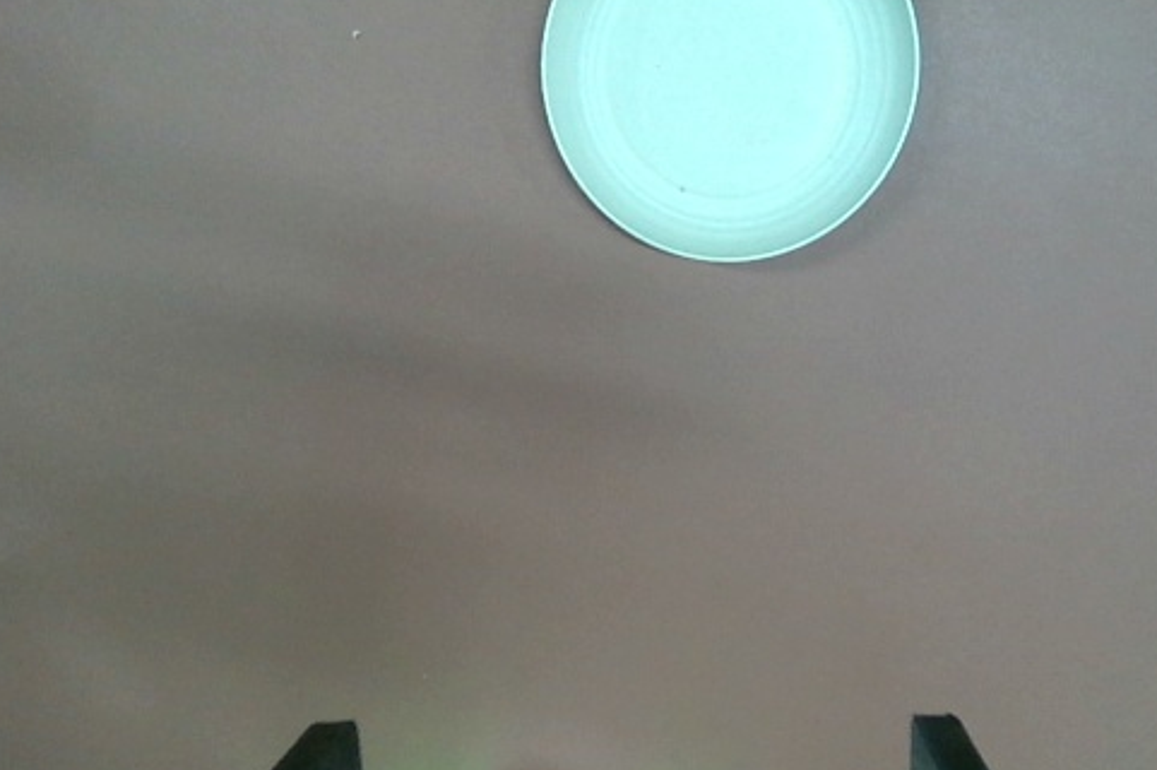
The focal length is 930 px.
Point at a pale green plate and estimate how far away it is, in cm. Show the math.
Position in the image: (732, 25)
Endpoints: (542, 63), (917, 63)
Size in pixels = 917 − 542 = 375 px
True size ≈ 22.7 cm
Distance = focal length × true size / size in pixels = 930 × 22.7 / 375 = 56.3 cm
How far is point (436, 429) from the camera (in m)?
0.642
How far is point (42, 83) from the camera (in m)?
0.593
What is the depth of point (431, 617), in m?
0.680
